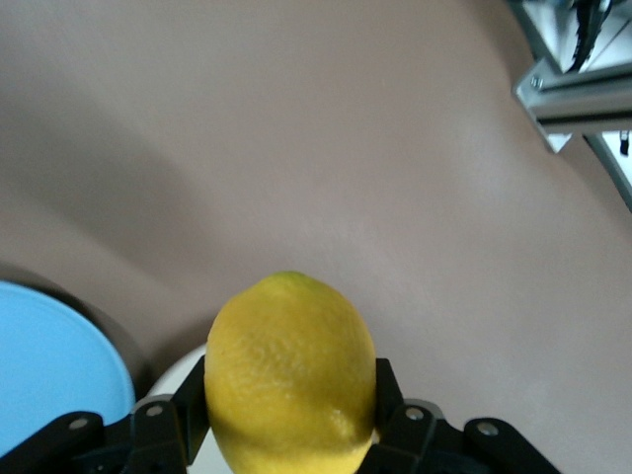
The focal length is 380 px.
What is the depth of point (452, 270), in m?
0.374
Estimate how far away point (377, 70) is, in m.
0.311
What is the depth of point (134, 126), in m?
0.267
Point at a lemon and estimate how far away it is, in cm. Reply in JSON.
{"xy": [290, 365], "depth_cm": 12.3}
